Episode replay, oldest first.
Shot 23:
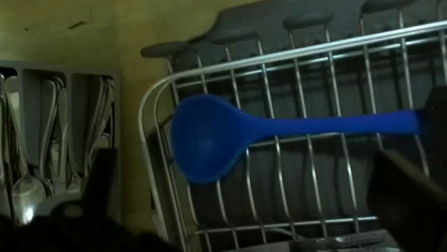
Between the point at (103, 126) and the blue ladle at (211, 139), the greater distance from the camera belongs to the point at (103, 126).
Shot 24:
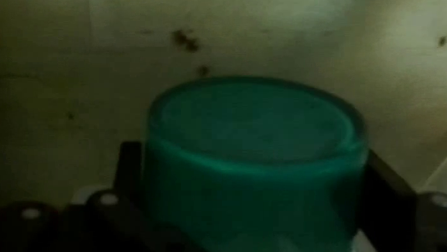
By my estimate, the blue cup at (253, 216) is 5.1 inches from the camera.
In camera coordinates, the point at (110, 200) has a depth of 4.6 inches.
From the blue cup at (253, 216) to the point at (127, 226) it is 1.5 inches.
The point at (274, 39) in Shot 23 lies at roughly 18.6 inches from the camera.
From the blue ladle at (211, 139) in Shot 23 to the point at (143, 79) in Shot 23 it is 5.1 inches.
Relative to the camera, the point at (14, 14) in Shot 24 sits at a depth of 6.9 inches.
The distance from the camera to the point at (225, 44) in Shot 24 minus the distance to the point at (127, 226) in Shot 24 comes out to 3.0 inches.
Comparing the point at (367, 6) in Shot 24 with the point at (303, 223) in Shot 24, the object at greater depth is the point at (367, 6) in Shot 24.
